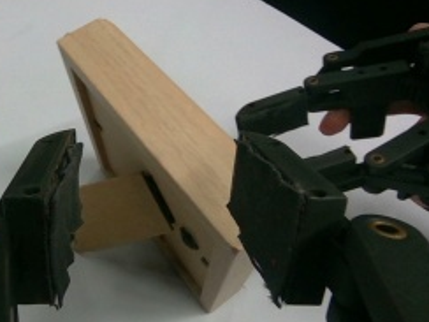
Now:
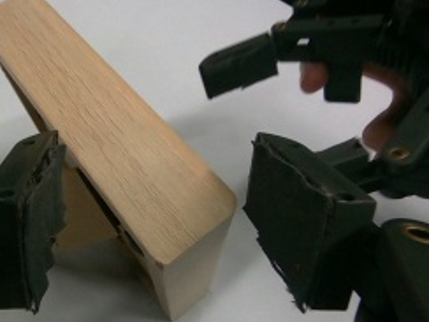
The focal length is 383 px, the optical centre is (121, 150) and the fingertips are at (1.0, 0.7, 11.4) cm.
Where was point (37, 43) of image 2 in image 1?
[117, 65]
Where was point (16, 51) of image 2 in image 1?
[100, 72]
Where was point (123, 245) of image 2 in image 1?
[166, 243]
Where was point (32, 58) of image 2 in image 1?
[114, 78]
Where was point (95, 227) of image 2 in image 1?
[150, 225]
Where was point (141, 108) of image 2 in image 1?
[210, 121]
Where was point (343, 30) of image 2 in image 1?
[371, 78]
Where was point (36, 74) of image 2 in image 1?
[118, 92]
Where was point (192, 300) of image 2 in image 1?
[228, 293]
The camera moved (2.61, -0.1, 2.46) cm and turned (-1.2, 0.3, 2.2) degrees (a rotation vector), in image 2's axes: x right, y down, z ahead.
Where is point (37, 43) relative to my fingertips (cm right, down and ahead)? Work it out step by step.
In image 1: (117, 65)
Lens distortion: small
Without the rotation = (117, 65) rotated by (1.2, -0.3, -2.2) degrees = (112, 57)
Disparity in x = 112 - 37 = 75 px
Pixels from centre = 112 - 121 = -9 px
Depth = (focal length * move right - pixels from centre * move ahead) / disparity = (383 * 2.61 - (-9) * 2.46) / 75 = (999.63 - (-22.14)) / 75 = 1021.77 / 75 = 13.6 cm
Right of the camera = (x - centre x) * depth / focal length = (37 - 121) * 13.6 / 383 = -3.0 cm
Down from the camera = (y - centre y) * depth / focal length = (43 - 150) * 13.6 / 383 = -3.8 cm
From the fingertips = (right, down, depth) - fingertips = (-3.0, -3.8, 13.6) - (1.0, 0.7, 11.4) = (-4.0, -4.5, 2.2) cm
Would the fingertips close on that exact spot? no
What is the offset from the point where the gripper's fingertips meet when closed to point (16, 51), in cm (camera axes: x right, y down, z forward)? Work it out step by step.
In image 1: (100, 72)
Lens distortion: small
Without the rotation = (100, 72) rotated by (1.2, -0.3, -2.2) degrees = (95, 64)
Disparity in x = 95 - 16 = 79 px
Pixels from centre = 95 - 121 = -26 px
Depth = (focal length * move right - pixels from centre * move ahead) / disparity = (383 * 2.61 - (-26) * 2.46) / 79 = (999.63 - (-63.96)) / 79 = 1063.59 / 79 = 13.5 cm
Right of the camera = (x - centre x) * depth / focal length = (16 - 121) * 13.5 / 383 = -3.7 cm
Down from the camera = (y - centre y) * depth / focal length = (51 - 150) * 13.5 / 383 = -3.5 cm
From the fingertips = (right, down, depth) - fingertips = (-3.7, -3.5, 13.5) - (1.0, 0.7, 11.4) = (-4.7, -4.2, 2.1) cm
Would the fingertips close on that exact spot? no
